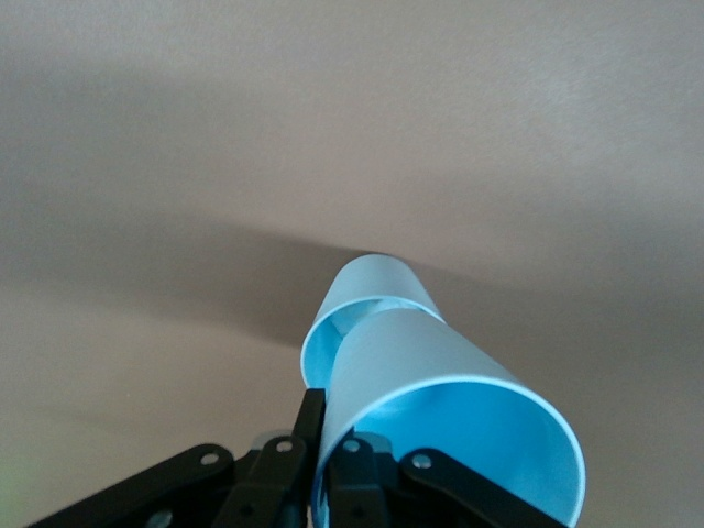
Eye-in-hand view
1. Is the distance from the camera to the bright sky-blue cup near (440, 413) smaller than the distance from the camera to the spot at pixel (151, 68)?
Yes.
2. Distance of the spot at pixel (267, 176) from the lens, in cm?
About 25.2 cm.
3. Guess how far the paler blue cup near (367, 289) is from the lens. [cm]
About 20.3 cm.
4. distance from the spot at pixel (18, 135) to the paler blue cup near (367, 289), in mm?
About 225 mm.
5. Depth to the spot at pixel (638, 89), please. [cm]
About 23.0 cm.
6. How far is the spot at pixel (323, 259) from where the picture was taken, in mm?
About 271 mm.
